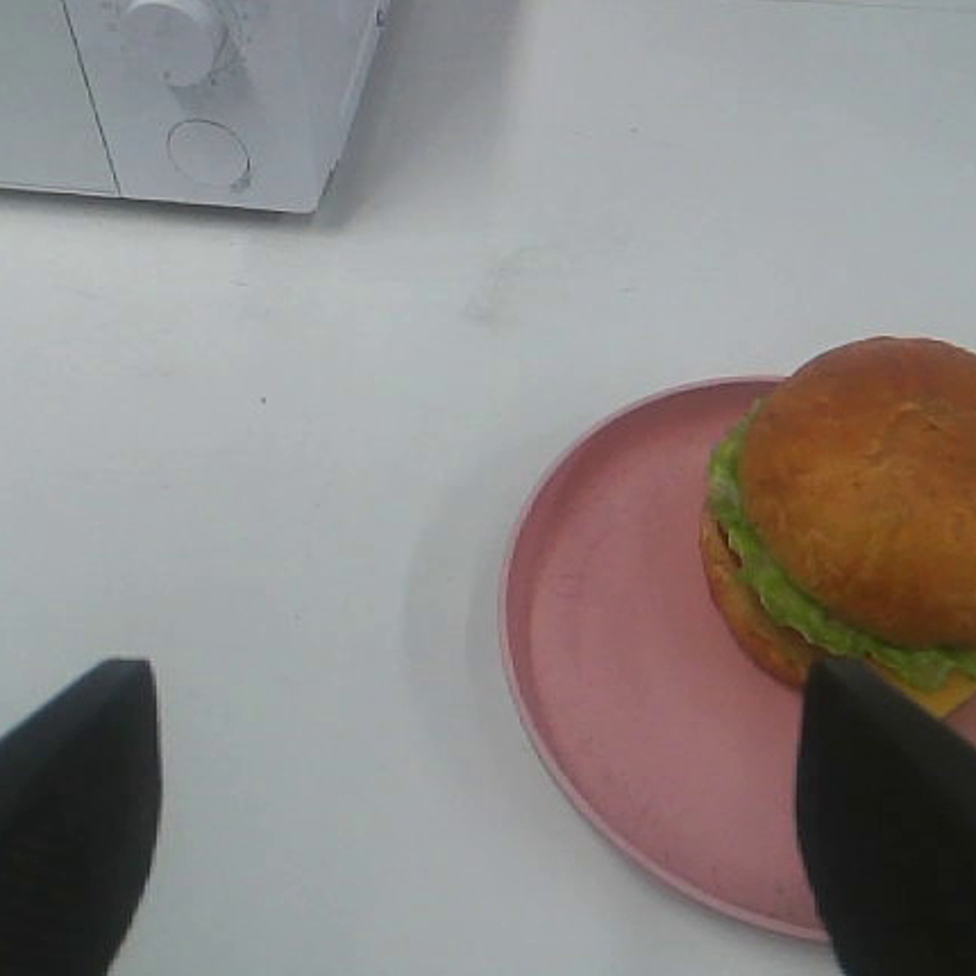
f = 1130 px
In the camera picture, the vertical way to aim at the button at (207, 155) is up.
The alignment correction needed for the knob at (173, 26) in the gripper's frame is 110 millimeters left and 65 millimeters up.
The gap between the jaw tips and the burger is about 213 millimeters.
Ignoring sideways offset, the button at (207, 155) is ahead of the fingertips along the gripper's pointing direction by 412 millimeters.
